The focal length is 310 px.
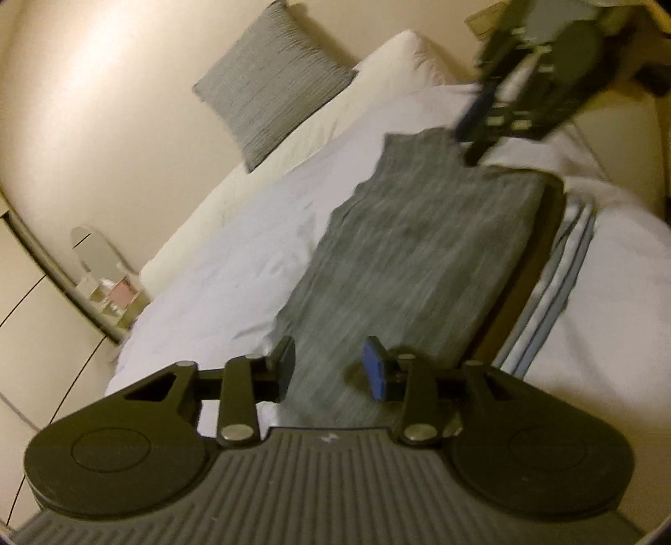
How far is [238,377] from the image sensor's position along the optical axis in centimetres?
8.7

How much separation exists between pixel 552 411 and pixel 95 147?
58.18 inches

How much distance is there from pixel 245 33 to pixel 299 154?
0.466 m

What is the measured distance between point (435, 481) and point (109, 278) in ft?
5.362

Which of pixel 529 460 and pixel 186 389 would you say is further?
pixel 186 389

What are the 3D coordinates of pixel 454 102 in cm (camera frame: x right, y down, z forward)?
(20.0, -26.5, 44.5)

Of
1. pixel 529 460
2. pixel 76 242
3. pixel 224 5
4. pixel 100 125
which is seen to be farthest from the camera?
pixel 76 242

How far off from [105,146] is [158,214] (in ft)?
1.276

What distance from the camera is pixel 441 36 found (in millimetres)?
706

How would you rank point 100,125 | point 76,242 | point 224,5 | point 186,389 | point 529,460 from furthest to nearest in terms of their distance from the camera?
point 76,242, point 100,125, point 224,5, point 186,389, point 529,460

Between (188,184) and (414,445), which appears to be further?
(188,184)

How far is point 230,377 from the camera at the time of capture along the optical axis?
8.6 centimetres

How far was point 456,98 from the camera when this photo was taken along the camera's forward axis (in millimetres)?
463

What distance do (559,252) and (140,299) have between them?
59.74 inches

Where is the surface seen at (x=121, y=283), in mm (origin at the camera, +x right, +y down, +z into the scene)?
(-996, 93, 1231)

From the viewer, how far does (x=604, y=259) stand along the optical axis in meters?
0.156

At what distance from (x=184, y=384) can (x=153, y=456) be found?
0.102 ft

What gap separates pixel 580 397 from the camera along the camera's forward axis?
116 millimetres

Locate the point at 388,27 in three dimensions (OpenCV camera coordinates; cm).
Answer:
(15.8, -68.3, 71.0)

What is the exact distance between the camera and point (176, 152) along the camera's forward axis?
0.979 meters

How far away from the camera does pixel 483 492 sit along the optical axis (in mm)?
38

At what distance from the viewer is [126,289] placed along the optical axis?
1244 mm

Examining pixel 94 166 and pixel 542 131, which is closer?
pixel 542 131
